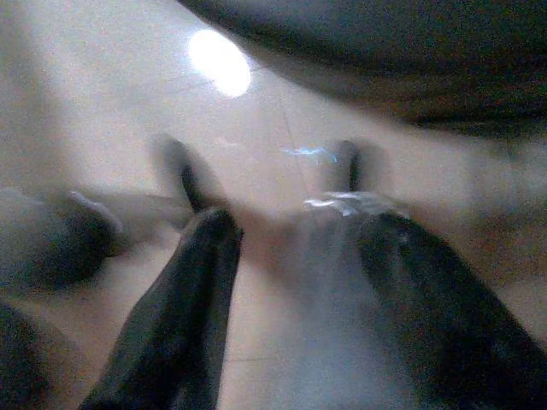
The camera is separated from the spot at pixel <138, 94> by 0.603 m.
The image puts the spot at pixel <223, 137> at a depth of 0.601 m.
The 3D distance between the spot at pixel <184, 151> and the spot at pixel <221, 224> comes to 0.558 m.
